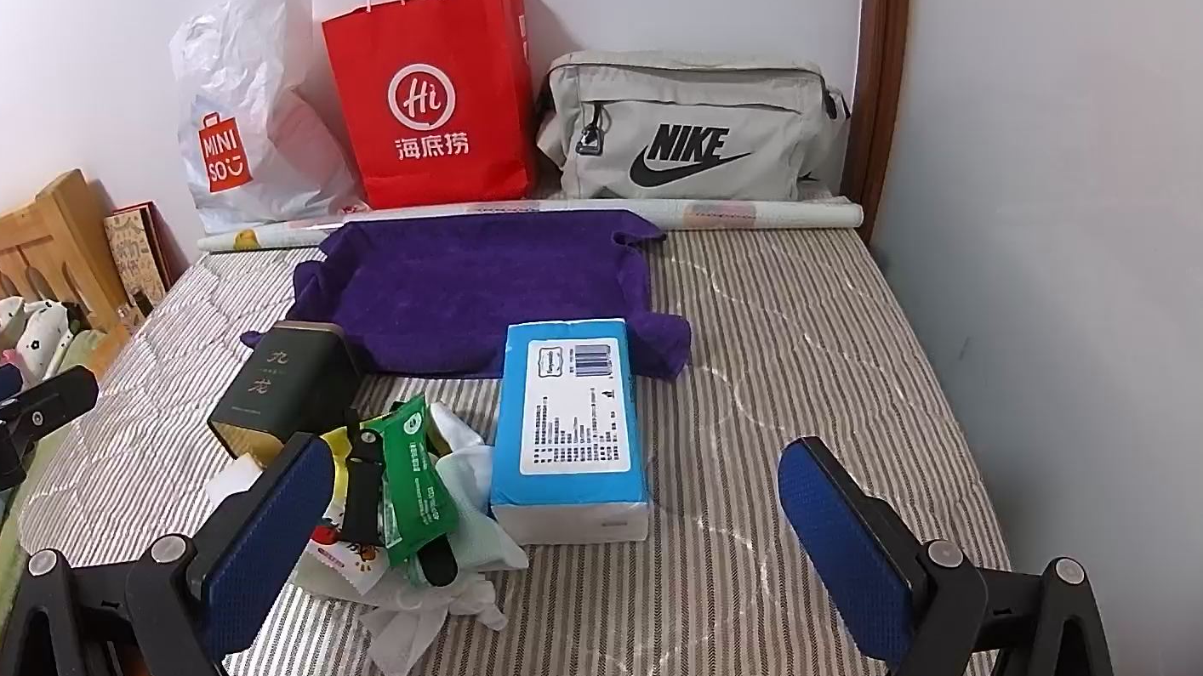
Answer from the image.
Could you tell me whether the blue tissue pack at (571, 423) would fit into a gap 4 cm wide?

no

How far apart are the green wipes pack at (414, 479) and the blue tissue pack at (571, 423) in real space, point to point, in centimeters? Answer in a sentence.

Measured in 3D, the distance from the green wipes pack at (414, 479) to the blue tissue pack at (571, 423) is 10.6 cm.

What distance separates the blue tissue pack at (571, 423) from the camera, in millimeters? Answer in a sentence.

Relative to the camera, the blue tissue pack at (571, 423) sits at a depth of 318 mm.

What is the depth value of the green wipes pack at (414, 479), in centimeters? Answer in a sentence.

The camera is separated from the green wipes pack at (414, 479) by 30.8 cm.

